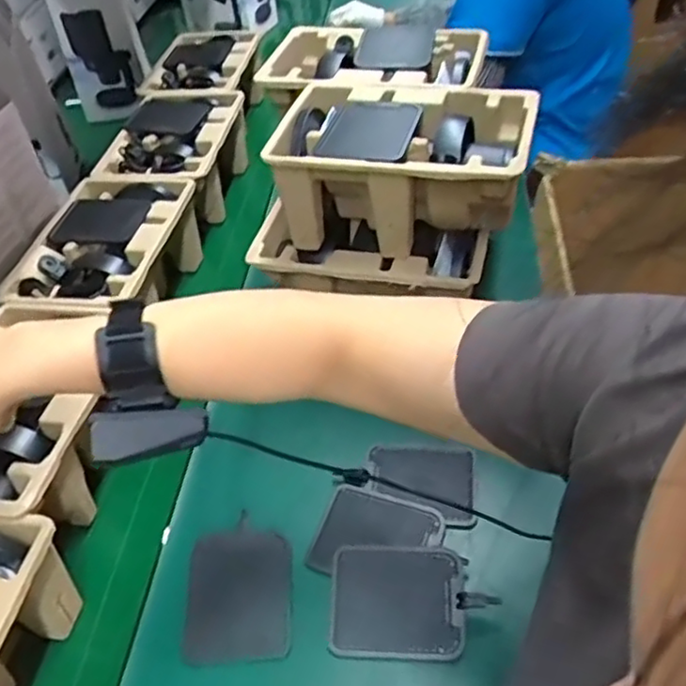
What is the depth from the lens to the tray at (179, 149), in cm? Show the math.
Edges: (95, 166), (247, 165)
Actual span across the view ≈ 20.9 cm
Span in the image = √((247 - 95)² + (166 - 165)²) = 152 px
Focal length ≈ 670 px
Depth = focal length · actual span / span in the image = 670 · 20.9 / 152 = 92.1 cm
